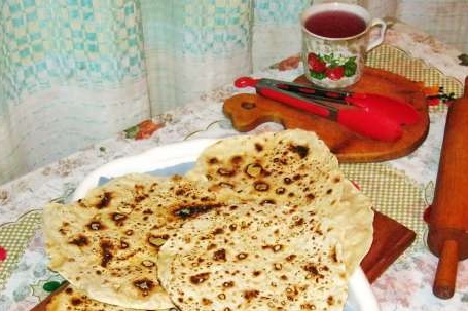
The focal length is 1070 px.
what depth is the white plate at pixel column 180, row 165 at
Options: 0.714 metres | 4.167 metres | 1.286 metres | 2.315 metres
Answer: 1.286 metres
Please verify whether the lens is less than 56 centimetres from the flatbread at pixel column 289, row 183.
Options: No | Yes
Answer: No
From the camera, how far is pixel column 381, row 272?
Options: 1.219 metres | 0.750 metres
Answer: 1.219 metres
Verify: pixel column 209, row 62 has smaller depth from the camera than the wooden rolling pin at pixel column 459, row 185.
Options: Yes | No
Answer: No
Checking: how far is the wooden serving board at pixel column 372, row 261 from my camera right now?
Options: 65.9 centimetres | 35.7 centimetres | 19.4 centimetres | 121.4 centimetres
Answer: 121.4 centimetres
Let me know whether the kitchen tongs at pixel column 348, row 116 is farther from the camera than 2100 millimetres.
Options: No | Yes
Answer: No
